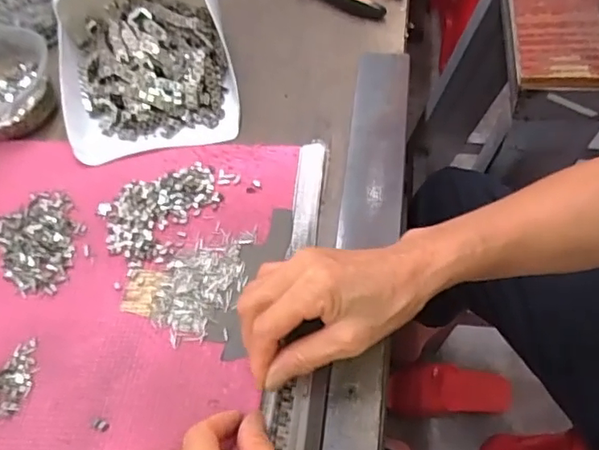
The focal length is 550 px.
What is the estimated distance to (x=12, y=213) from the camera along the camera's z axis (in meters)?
0.48

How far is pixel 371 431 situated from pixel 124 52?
38.1 centimetres

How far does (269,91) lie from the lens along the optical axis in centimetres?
52.9

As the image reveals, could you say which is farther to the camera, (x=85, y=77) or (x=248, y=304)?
(x=85, y=77)

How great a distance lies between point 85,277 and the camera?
1.451 ft

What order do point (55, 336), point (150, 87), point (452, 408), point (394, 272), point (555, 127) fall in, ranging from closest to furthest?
point (394, 272) < point (55, 336) < point (150, 87) < point (555, 127) < point (452, 408)

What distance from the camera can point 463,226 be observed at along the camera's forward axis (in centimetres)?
37.2

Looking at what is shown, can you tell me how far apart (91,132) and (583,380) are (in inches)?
20.97

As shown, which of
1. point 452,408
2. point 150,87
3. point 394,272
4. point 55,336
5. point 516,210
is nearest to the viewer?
point 394,272

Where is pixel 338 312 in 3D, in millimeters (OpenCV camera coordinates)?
(24, 52, 331)

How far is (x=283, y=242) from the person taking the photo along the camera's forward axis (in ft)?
1.42

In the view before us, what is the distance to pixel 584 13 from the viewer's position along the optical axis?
1.887 feet

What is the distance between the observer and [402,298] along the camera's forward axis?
1.104ft

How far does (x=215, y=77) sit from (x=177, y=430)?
308mm

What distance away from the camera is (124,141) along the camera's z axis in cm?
51.0

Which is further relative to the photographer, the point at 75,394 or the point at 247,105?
the point at 247,105

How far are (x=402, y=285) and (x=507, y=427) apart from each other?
2.614 ft

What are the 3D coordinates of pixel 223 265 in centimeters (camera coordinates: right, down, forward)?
(-5.7, 3.1, 42.8)

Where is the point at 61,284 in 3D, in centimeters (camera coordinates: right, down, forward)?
(-18.0, 4.5, 44.1)

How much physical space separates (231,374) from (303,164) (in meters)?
0.18

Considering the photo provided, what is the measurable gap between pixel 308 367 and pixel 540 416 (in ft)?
2.65

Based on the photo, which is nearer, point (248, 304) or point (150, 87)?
point (248, 304)

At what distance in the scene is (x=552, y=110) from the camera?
0.58m
